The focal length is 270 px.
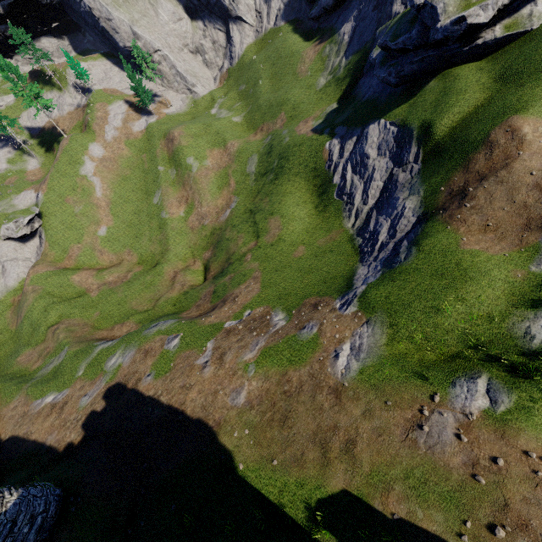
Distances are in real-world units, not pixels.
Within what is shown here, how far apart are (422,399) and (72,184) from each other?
63137mm

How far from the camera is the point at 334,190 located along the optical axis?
33906 millimetres

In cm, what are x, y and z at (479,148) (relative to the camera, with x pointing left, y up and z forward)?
(-1621, 950, 2105)

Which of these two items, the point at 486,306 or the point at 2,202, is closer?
the point at 486,306

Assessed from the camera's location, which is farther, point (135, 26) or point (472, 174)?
point (135, 26)

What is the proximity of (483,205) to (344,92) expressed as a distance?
103 ft

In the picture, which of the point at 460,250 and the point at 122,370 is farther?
the point at 122,370

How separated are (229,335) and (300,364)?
810 cm

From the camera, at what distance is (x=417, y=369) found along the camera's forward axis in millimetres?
15406

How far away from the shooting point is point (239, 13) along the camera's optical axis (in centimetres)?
5697

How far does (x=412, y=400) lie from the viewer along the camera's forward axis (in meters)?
14.2

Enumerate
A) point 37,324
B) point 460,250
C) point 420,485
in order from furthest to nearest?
point 37,324
point 460,250
point 420,485

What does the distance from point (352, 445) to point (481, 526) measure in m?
5.40

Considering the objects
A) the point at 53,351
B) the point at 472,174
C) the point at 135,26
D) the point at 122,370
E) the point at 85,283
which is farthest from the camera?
the point at 135,26

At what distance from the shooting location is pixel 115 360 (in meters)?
27.0

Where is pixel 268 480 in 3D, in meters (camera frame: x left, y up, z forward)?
(0.16, -11.54, 14.91)

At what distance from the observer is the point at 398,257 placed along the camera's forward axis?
846 inches

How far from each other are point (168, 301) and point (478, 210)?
35.3m

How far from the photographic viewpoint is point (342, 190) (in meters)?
32.9

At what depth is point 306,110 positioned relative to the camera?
43.8 m

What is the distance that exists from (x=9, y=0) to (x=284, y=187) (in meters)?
73.4

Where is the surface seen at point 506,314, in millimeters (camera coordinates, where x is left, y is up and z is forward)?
(-13238, -2448, 15211)

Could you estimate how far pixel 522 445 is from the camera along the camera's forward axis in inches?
442
